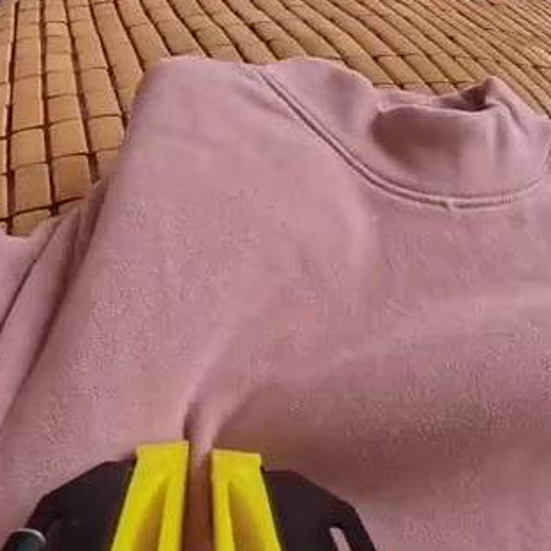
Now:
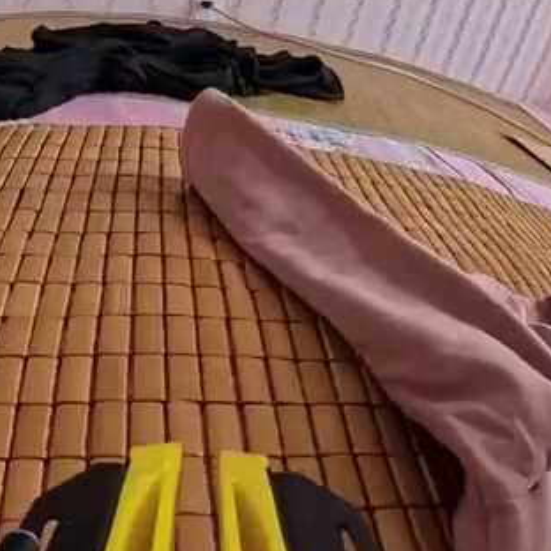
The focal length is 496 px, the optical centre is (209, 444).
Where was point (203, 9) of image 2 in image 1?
out of view
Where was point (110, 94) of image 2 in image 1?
out of view
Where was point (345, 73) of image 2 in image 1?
out of view
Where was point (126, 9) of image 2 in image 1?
out of view
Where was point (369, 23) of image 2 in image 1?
out of view
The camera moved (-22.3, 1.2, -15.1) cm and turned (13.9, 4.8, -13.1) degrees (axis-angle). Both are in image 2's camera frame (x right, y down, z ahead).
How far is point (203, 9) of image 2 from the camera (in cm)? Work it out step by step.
Match in image 1: out of view, so can't triangulate
Depth by eye ≈ 125.4 cm
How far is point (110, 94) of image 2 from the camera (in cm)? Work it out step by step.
Match in image 1: out of view, so can't triangulate
Depth by eye ≈ 69.3 cm
